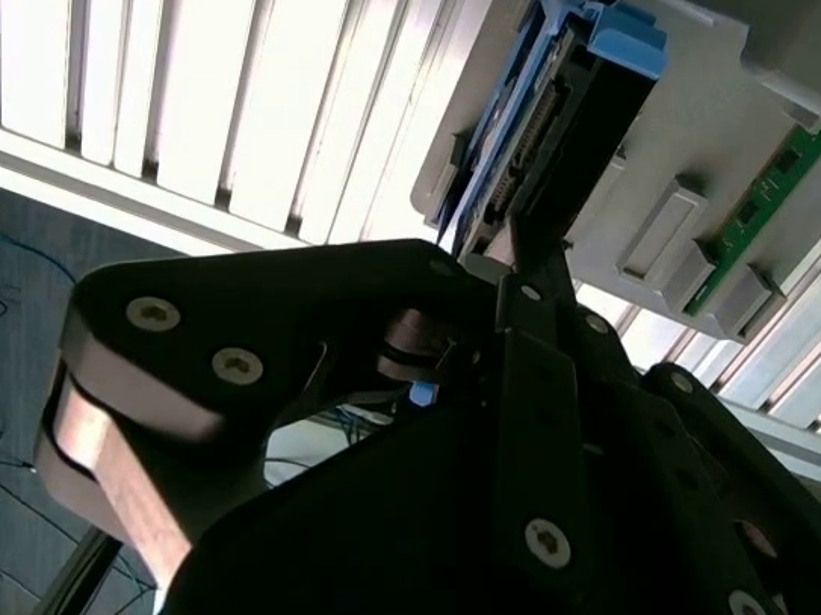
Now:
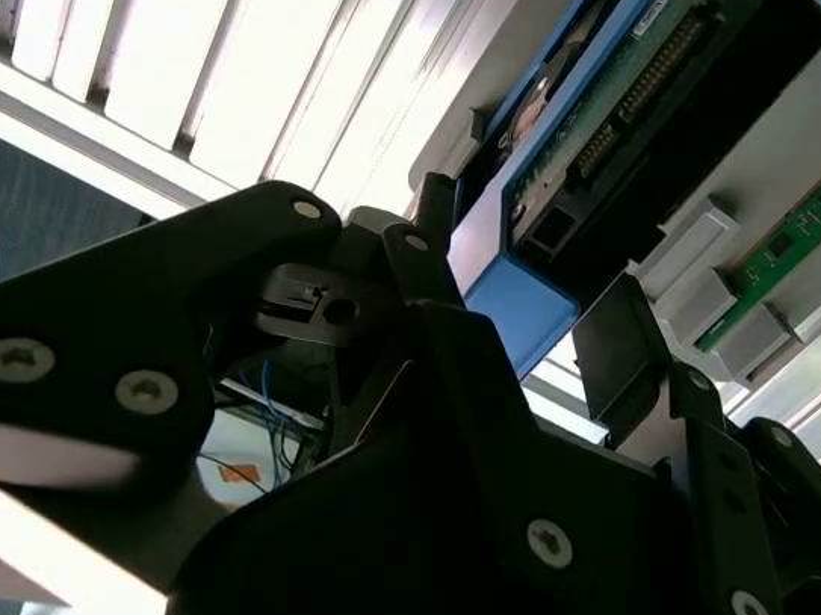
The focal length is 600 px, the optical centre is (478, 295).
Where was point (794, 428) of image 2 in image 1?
[805, 371]
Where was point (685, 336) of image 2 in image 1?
[675, 304]
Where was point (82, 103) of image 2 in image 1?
[139, 178]
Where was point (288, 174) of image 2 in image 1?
[312, 210]
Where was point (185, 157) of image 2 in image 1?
[225, 209]
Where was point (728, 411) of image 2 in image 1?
[735, 366]
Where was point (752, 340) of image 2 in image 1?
[741, 299]
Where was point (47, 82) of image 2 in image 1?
[110, 165]
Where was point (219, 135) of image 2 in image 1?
[250, 186]
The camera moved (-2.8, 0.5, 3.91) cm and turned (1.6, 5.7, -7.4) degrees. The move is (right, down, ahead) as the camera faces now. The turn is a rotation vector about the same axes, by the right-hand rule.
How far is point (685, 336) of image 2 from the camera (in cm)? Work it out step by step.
In image 1: (675, 304)
Lens distortion: small
With the camera's turn undone = (675, 304) rotated by (-1.6, -5.7, 7.4) degrees = (607, 341)
Disparity in x = 607 − 685 = -78 px
Pixels from centre = 607 − 478 = 129 px
Depth = (focal length × move right − pixels from centre × move ahead) ÷ disparity = (600 × (-2.8) − 129 × 3.91) ÷ (-78) = (-1680 − 504.39) ÷ (-78) = -2184.39 ÷ (-78) = 28.0 cm
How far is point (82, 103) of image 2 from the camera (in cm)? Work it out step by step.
In image 1: (139, 178)
Lens distortion: small
With the camera's turn undone = (139, 178) rotated by (-1.6, -5.7, 7.4) degrees = (76, 139)
Disparity in y = 139 − 103 = 36 px
Pixels from centre = 139 − 295 = -156 px
Depth = (focal length × move down − pixels from centre × move ahead) ÷ disparity = (600 × 0.5 − (-156) × 3.91) ÷ 36 = (300 − (-609.96)) ÷ 36 = 909.96 ÷ 36 = 25.3 cm
